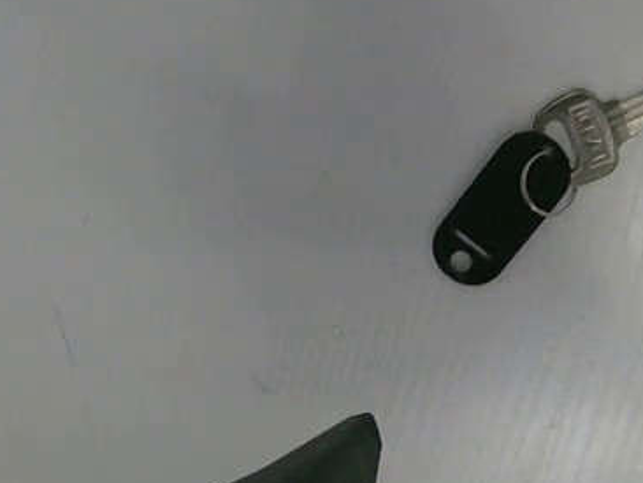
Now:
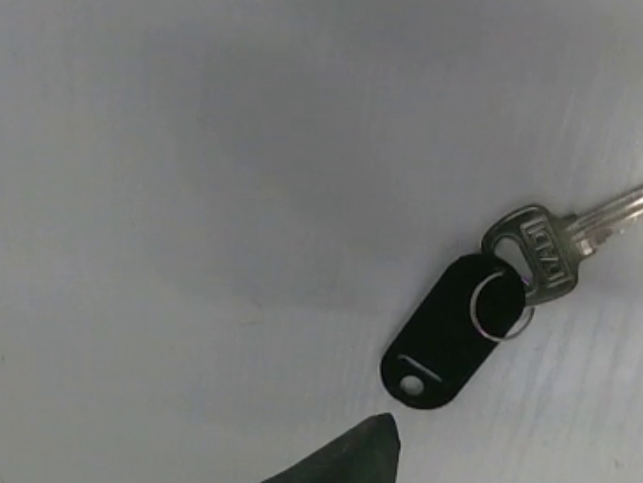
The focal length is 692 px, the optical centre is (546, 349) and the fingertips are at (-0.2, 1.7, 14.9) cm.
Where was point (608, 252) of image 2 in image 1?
out of view
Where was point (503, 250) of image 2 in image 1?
[551, 130]
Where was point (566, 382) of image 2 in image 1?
[603, 263]
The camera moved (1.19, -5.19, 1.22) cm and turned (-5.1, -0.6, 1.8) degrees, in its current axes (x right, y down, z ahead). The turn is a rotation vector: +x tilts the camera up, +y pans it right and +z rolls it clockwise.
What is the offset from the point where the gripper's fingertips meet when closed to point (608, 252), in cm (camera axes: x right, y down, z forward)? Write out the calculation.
Same point in image 1: out of view, so can't triangulate
Depth by eye ≈ 17.2 cm
Right of the camera = (x - centre x) × depth / focal length = (608 - 546) × 17.2 / 692 = 1.5 cm
Down from the camera = (y - centre y) × depth / focal length = (252 - 349) × 17.2 / 692 = -2.4 cm
From the fingertips = (right, down, depth) - fingertips = (1.5, -2.4, 17.2) - (-0.2, 1.7, 14.9) = (1.7, -4.1, 2.3) cm
Would the fingertips close on that exact spot? no
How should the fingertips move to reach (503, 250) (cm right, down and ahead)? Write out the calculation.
Same point in image 1: (551, 130)
Lens distortion: small
Corrected for the turn = (551, 130) rotated by (5.1, 0.6, -1.8) degrees = (550, 60)
Shift in y = 60 - 250 = -190 px
Pixels from centre = 60 - 349 = -289 px
Depth = (focal length × move down - pixels from centre × move ahead) / shift = (692 × (-5.19) - (-289) × 1.22) / (-190) = (-3591.48 - (-352.58)) / (-190) = -3238.9 / (-190) = 17.0 cm
Right of the camera = (x - centre x) × depth / focal length = (503 - 546) × 17.0 / 692 = -1.1 cm
Down from the camera = (y - centre y) × depth / focal length = (250 - 349) × 17.0 / 692 = -2.4 cm
From the fingertips = (right, down, depth) - fingertips = (-1.1, -2.4, 17.0) - (-0.2, 1.7, 14.9) = (-0.9, -4.1, 2.1) cm
Would the fingertips close on that exact spot? no
